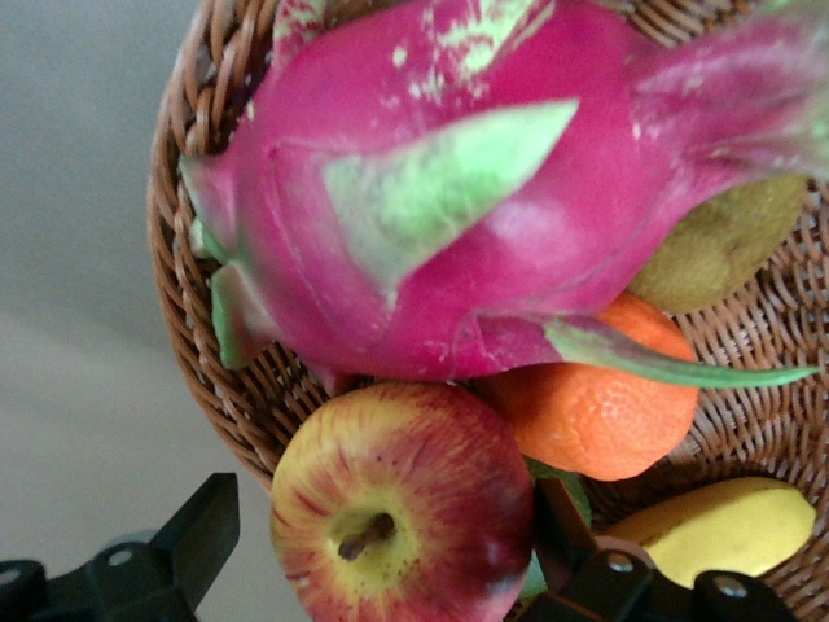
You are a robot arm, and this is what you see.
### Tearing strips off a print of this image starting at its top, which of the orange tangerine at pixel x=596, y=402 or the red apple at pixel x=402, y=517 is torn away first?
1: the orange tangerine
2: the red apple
1

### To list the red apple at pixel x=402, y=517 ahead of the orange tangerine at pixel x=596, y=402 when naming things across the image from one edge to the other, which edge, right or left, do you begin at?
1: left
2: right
1

